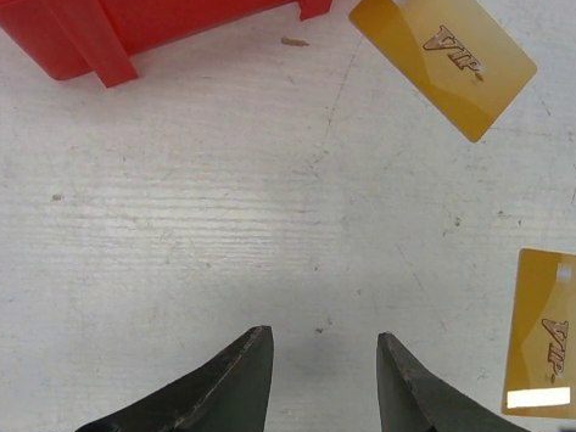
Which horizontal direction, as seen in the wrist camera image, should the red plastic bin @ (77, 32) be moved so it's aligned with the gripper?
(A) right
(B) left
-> (A) right
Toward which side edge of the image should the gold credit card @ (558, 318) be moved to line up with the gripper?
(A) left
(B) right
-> (A) left
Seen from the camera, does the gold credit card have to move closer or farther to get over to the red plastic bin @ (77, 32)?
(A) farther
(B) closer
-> (B) closer
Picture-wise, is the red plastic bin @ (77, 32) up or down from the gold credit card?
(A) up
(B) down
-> (A) up
